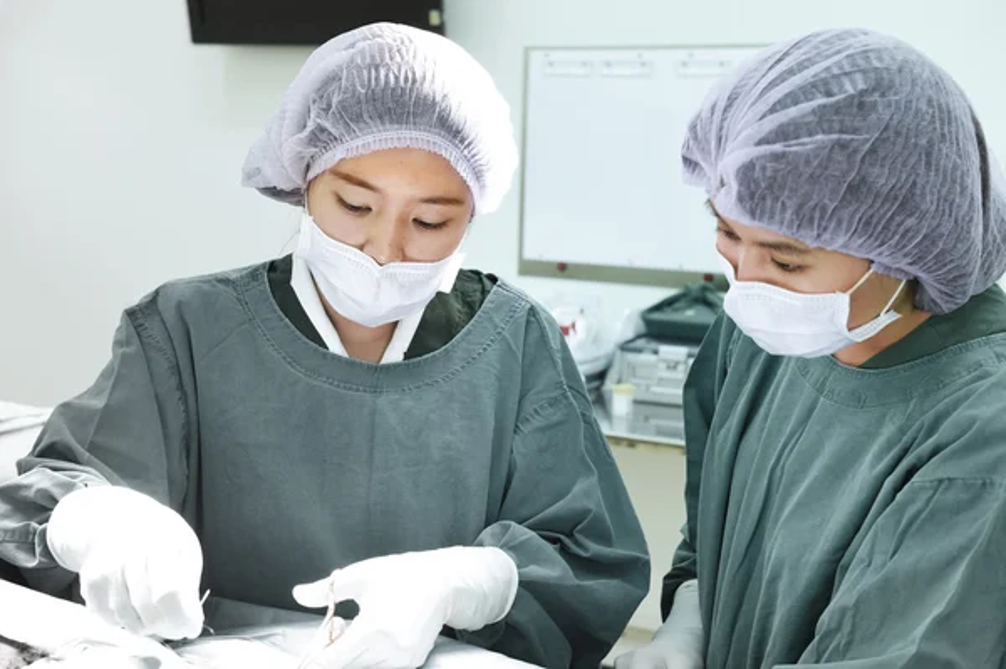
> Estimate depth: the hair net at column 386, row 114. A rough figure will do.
51 inches
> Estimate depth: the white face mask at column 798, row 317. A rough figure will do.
47 inches
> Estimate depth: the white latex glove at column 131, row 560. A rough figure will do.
46 inches
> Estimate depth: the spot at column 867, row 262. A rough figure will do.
47 inches
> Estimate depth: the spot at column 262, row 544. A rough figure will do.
52 inches
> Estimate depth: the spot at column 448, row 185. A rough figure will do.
53 inches
